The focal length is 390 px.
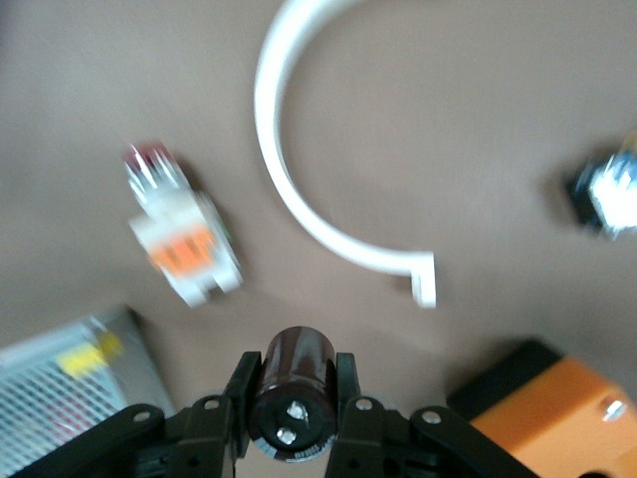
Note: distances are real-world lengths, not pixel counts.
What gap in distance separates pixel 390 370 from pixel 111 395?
0.509ft

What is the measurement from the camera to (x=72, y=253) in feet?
0.753

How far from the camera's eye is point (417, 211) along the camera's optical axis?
221 mm

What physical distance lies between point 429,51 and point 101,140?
19.2cm

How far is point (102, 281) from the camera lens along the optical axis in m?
0.231

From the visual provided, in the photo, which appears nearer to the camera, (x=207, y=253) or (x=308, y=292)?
(x=207, y=253)

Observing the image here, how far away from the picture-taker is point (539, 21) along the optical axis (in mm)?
206

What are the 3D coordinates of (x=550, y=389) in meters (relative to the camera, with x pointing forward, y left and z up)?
(0.195, -0.117, -0.075)

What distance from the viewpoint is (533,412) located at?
19.2 cm

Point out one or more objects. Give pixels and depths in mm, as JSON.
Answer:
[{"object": "capacitor", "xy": [291, 386], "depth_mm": 122}]

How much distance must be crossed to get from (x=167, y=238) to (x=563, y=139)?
22.2cm

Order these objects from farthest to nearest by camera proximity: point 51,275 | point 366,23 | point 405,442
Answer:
1. point 51,275
2. point 366,23
3. point 405,442

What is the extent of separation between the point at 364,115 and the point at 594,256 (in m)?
0.156

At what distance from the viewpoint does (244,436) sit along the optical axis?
12.7 cm

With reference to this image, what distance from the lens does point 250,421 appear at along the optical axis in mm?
126

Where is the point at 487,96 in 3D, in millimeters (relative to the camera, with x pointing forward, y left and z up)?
(212, -92, 81)

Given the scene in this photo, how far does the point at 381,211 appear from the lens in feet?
0.727

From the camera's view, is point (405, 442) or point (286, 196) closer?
point (405, 442)
